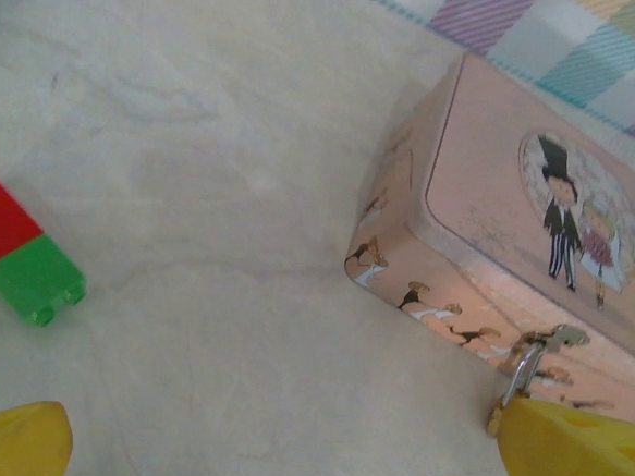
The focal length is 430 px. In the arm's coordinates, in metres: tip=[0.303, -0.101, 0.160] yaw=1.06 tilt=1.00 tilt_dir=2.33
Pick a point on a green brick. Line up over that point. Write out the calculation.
Green brick: pixel (36, 278)
Where the gripper would land: (162, 457)
Gap right in the picture ≈ -0.069 m
Gap up in the picture ≈ 0.070 m
Picture right, in the arm's axes = (cos(yaw), sin(yaw)) = (cos(1.06), sin(1.06)) = (0.489, 0.872)
Picture up, in the arm's axes = (-sin(yaw), cos(yaw)) = (-0.872, 0.489)
Move = gap right × picture right + gap up × picture up = -0.069 × (0.489, 0.872) + 0.070 × (-0.872, 0.489) = (-0.095, -0.026) m
New position = tip + move = (0.303, -0.101) + (-0.095, -0.026) = (0.208, -0.127) m
Length of the move = √((-0.095)² + (-0.026)²) = 0.098 m
Lined up before moving (within 0.02 m)? 0.098 ≥ 0.02, so no
